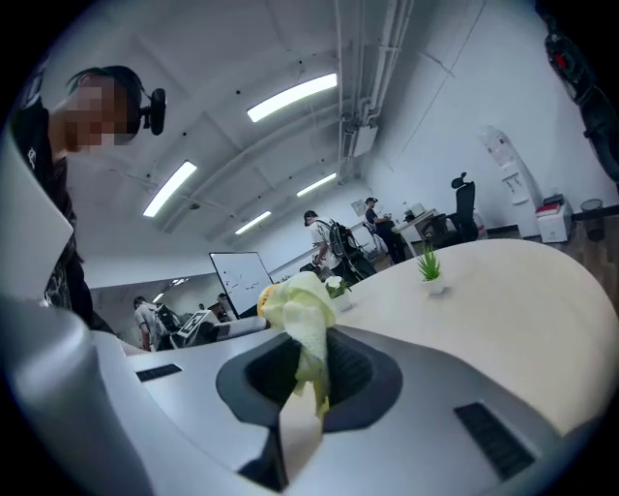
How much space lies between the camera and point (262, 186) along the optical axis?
388.0 cm

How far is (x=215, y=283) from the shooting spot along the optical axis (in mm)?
4639

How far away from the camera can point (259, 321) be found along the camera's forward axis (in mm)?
183

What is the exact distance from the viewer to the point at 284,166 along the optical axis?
3.535 metres

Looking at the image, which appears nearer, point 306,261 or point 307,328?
point 307,328

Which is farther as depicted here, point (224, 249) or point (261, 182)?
point (224, 249)

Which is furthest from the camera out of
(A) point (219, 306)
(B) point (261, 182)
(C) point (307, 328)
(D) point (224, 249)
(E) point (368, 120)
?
(D) point (224, 249)

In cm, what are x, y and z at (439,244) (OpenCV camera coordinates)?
(183.7, -9.7, 172.1)

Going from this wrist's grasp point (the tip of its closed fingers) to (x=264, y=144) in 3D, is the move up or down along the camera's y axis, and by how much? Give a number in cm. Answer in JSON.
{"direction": "up", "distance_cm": 228.9}

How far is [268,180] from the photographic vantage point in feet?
12.234

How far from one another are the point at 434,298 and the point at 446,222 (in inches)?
104.93

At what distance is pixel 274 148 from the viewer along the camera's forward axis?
265.5cm

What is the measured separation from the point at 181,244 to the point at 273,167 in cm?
345.6

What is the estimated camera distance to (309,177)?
4513mm

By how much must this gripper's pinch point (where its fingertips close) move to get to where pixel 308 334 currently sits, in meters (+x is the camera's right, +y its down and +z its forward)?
(0.004, 0.001, -0.020)

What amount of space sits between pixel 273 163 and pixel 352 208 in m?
3.201

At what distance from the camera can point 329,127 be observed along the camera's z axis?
2832mm

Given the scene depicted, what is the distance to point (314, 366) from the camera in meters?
0.084

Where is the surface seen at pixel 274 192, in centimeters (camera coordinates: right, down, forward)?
(-121.1, -187.5, 438.5)

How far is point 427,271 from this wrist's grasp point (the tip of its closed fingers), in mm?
375

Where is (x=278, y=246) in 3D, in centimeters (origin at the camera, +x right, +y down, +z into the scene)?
(-126.7, -17.5, 532.5)

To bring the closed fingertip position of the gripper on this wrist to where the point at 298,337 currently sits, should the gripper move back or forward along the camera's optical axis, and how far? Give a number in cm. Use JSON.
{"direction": "back", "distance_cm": 2.2}

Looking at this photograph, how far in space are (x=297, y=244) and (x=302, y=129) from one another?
11.718ft

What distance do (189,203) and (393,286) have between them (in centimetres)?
423.3

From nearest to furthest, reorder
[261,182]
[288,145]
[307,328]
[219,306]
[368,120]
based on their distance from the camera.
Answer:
[307,328] < [368,120] < [288,145] < [261,182] < [219,306]

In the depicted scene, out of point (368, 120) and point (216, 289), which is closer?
point (368, 120)

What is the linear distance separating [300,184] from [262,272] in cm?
323.9
